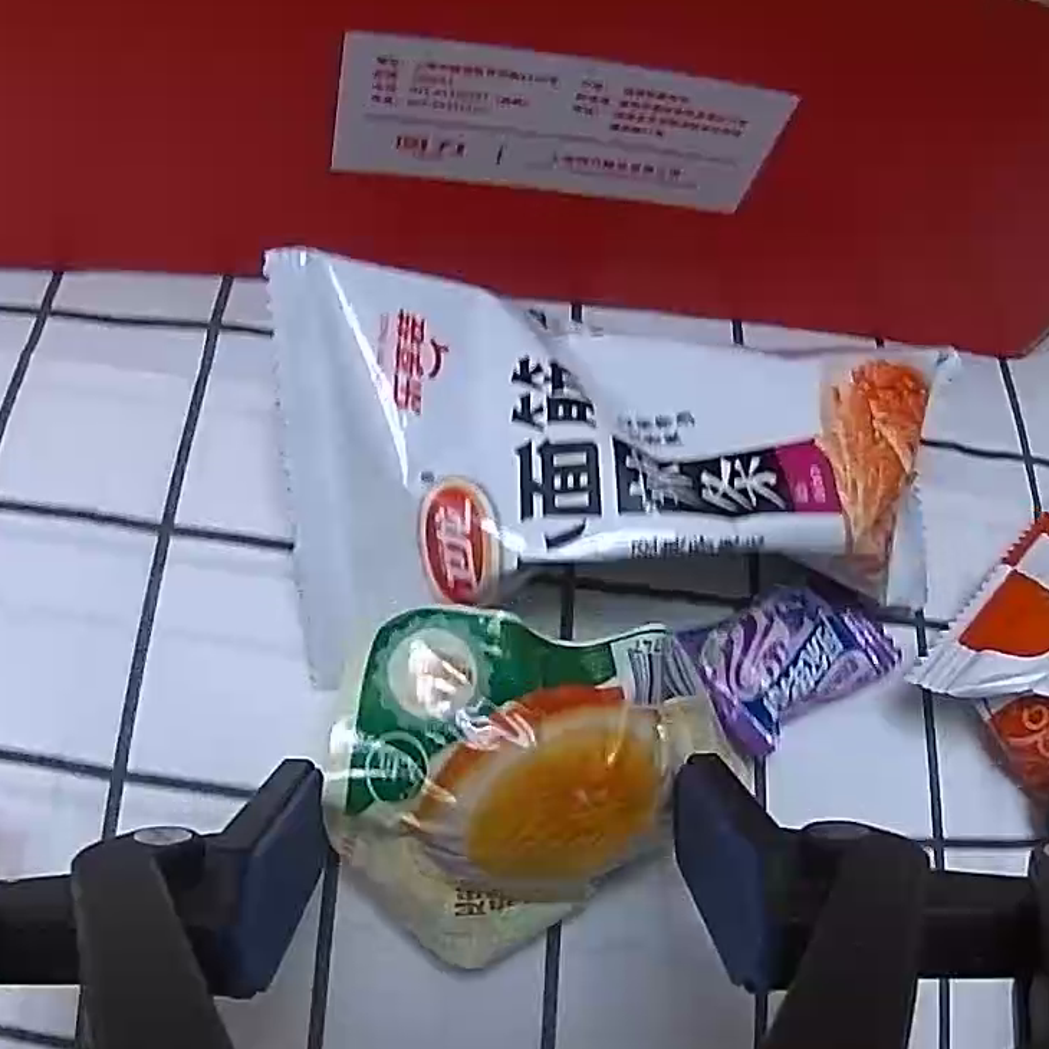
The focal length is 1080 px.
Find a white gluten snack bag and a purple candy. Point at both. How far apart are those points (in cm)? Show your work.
White gluten snack bag: at (459, 441), depth ≈ 17.2 cm
Purple candy: at (786, 655), depth ≈ 19.4 cm
Offset across the image ≈ 7.0 cm
Depth offset = 19.4 - 17.2 = 2.2 cm
Distance = √(offset across the image² + depth offset²) = √(7.0² + 2.2²) = 7.3 cm
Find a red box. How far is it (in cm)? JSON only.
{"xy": [954, 65], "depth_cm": 16.4}
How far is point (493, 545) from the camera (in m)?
0.165
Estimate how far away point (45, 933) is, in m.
0.090
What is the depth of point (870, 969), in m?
0.075
